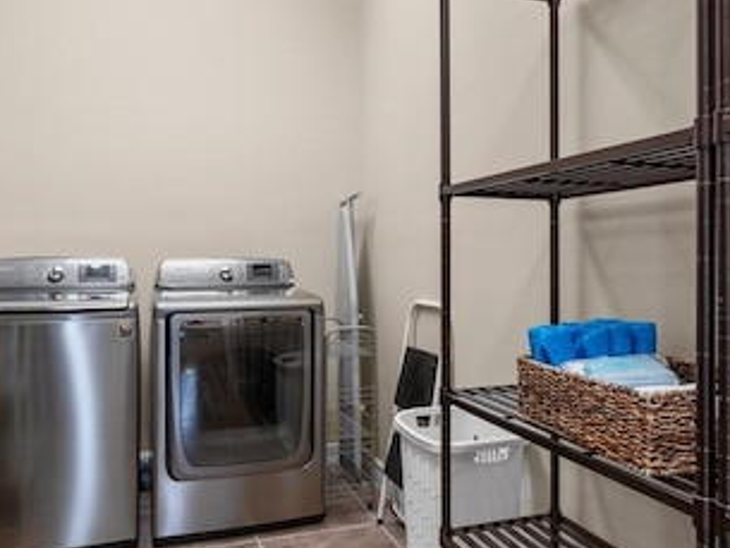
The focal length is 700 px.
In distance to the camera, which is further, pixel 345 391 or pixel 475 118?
pixel 345 391

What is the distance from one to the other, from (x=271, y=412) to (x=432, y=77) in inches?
57.8

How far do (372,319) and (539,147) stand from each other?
5.76ft

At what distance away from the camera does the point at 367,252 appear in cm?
358

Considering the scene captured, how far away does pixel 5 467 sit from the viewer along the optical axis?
8.63 ft

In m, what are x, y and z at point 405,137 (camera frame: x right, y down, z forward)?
(0.19, -0.58, 3.03)

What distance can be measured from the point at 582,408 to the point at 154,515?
6.74ft

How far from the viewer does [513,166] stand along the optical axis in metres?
2.06

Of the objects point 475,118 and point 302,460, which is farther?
point 302,460

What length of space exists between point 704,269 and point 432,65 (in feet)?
6.64

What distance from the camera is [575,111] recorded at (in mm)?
1752

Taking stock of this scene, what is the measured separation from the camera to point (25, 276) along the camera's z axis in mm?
2929

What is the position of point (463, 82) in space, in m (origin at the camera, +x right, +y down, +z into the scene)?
(0.34, -0.65, 2.37)

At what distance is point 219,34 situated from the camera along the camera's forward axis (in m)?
3.53

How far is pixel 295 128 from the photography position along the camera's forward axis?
364 centimetres

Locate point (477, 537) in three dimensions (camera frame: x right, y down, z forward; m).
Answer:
(0.29, 0.66, 1.74)

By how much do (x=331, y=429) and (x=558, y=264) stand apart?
2.18 metres

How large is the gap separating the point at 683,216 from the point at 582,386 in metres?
0.44

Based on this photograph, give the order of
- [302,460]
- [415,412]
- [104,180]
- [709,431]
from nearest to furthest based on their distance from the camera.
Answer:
[709,431] < [415,412] < [302,460] < [104,180]

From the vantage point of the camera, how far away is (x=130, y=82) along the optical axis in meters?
3.42

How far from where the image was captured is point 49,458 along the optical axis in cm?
265

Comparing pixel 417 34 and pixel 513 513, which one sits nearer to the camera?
pixel 513 513

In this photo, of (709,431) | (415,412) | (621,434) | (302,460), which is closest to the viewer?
(709,431)
